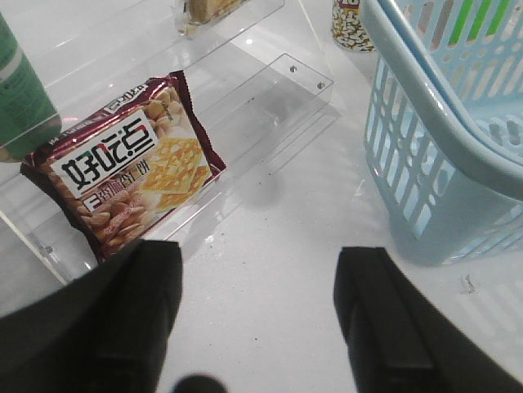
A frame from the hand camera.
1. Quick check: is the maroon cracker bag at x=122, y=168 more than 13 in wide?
no
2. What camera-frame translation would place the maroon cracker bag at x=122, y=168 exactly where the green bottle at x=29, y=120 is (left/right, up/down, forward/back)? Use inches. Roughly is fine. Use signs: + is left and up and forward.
(+2, +1, -1)
